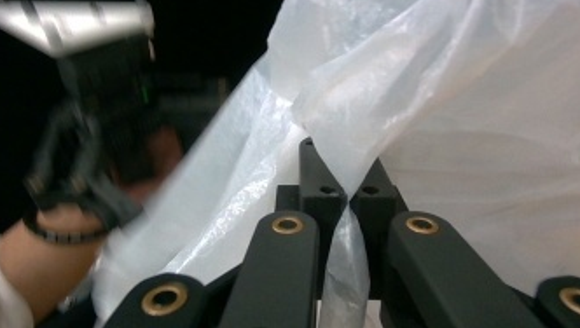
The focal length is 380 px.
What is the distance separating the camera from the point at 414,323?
0.227 feet

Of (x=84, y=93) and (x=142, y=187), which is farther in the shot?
(x=142, y=187)

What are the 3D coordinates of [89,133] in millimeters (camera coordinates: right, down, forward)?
(-121, -19, 230)

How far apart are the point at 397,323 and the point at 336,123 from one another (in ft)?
0.184

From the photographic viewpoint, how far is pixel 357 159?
0.313 ft

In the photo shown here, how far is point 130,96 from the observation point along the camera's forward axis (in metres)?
0.251

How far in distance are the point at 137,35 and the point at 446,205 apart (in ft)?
0.692

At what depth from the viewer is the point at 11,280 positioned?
361mm

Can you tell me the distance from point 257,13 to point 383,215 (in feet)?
3.800

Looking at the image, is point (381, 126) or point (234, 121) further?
point (234, 121)

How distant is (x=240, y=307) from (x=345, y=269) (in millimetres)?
32

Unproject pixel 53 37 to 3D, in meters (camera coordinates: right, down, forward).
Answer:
(-0.135, -0.072, 0.213)

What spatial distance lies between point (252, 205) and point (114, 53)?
161mm

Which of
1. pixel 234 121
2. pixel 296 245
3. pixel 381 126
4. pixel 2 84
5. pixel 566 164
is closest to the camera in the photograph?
pixel 296 245

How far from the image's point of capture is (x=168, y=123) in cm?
25.2

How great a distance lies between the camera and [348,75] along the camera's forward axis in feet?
0.395

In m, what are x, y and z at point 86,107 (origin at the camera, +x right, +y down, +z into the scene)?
(-0.126, -0.035, 0.235)

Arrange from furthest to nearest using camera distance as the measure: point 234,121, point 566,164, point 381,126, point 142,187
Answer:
point 142,187, point 234,121, point 566,164, point 381,126

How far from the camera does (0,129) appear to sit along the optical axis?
1074mm

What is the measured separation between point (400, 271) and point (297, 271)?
0.065ft

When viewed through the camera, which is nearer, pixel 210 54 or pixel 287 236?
pixel 287 236

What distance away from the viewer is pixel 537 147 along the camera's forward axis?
14.3 centimetres

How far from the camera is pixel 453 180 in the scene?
0.150 m
